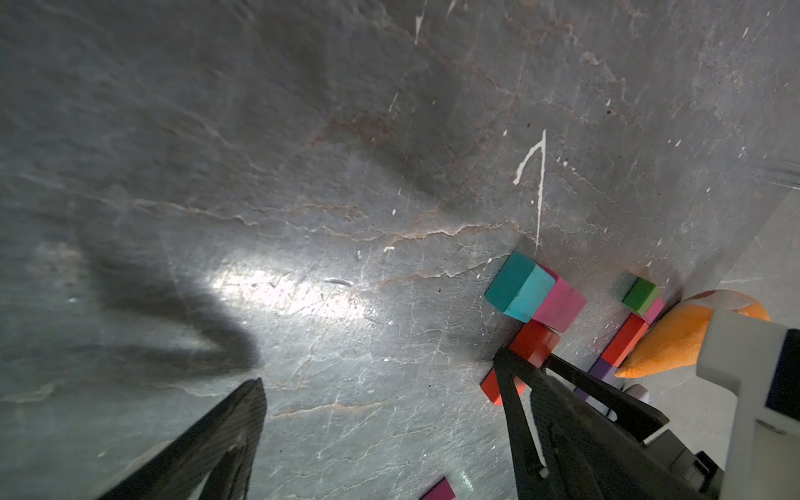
The gap from the gripper tips to the teal block at [521, 287] is around 8 cm.
Measured against the claw, the magenta rectangular block at [651, 313] lies right.
